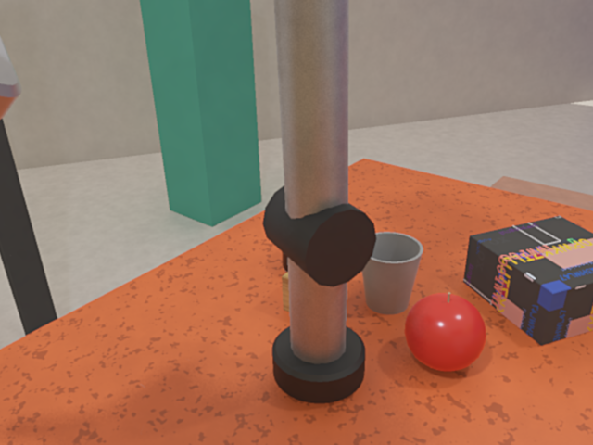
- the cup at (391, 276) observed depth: 59.5cm
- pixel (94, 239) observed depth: 262.6cm
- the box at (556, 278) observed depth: 56.7cm
